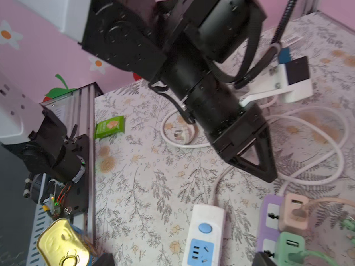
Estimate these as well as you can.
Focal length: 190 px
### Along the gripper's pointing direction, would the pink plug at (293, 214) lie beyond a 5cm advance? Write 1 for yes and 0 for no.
1

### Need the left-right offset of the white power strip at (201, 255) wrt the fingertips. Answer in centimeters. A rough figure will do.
My estimate is 3cm right.

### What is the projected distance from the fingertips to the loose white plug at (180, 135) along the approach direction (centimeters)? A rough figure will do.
Approximately 34cm.

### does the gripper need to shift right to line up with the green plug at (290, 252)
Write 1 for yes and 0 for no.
1

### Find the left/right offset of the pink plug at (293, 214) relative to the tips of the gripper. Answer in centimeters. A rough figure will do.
Estimate: 14cm right.

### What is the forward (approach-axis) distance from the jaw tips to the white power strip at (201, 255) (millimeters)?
Around 124mm forward.

